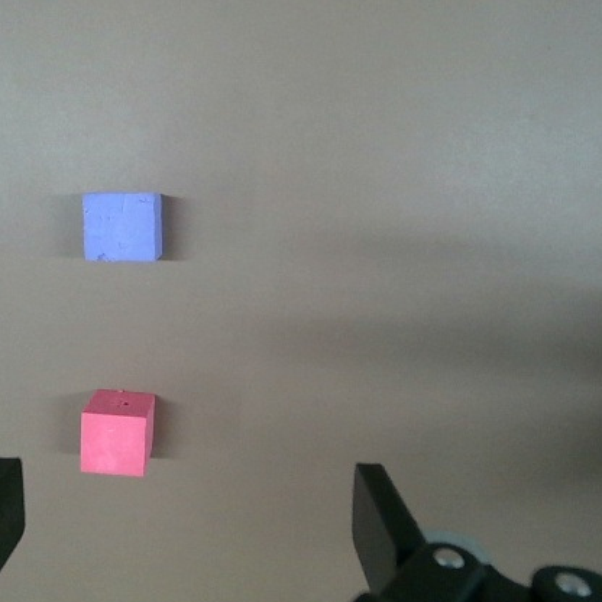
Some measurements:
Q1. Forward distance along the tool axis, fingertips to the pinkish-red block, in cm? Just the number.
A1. 34.4

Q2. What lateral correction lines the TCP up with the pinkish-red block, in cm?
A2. 8.7 to the left

